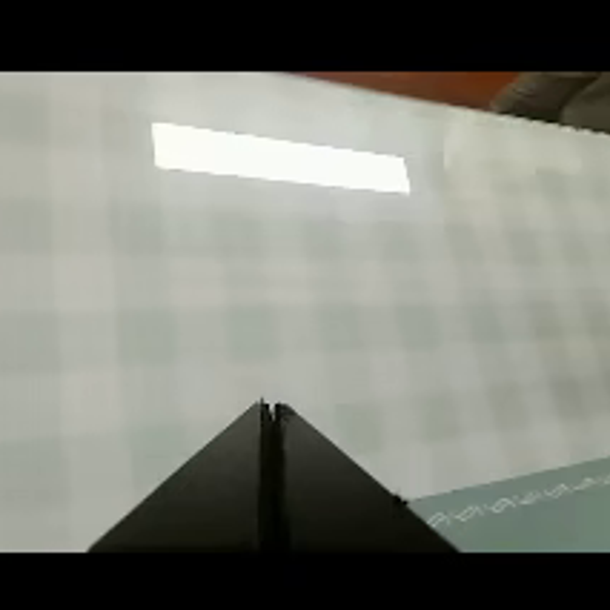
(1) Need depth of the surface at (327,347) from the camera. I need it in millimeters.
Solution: 523
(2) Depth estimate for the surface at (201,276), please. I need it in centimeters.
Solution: 49.4
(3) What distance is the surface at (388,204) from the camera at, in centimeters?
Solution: 61.5
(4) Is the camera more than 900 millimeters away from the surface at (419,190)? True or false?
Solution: False.
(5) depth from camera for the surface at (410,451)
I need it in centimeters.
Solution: 52.4
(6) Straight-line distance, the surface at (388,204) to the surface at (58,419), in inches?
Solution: 13.5
